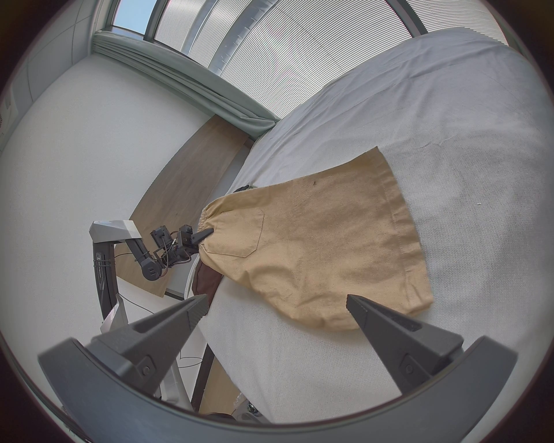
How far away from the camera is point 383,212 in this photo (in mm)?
177

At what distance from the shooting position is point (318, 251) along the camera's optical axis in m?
0.229

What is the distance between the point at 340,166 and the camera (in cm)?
24.9

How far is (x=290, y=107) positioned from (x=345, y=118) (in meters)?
0.966

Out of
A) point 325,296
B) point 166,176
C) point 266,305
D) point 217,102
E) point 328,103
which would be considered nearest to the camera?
point 325,296

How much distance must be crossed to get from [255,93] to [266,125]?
0.290 m

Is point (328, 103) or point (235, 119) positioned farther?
point (235, 119)

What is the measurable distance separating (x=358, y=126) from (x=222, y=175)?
1038mm

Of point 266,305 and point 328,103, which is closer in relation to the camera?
point 266,305

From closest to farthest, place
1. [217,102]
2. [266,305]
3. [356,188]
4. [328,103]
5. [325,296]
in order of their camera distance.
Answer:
[325,296] → [356,188] → [266,305] → [328,103] → [217,102]

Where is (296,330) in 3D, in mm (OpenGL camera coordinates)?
(30, -162, -191)

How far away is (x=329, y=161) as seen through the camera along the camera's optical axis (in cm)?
33.0

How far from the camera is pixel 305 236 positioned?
0.849 ft

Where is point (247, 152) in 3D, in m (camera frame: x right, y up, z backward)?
(-0.269, 0.642, -1.305)

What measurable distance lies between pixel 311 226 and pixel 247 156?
1.250 metres

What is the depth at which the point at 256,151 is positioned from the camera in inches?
40.23

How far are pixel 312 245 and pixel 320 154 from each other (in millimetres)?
264

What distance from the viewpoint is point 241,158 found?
4.131ft

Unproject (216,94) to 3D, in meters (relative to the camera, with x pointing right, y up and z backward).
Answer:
(-0.489, 1.039, -0.945)

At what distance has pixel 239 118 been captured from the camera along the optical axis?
110.6cm

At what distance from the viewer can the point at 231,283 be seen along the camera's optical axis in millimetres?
402

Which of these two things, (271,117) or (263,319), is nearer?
(263,319)

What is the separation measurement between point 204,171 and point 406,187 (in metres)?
1.179
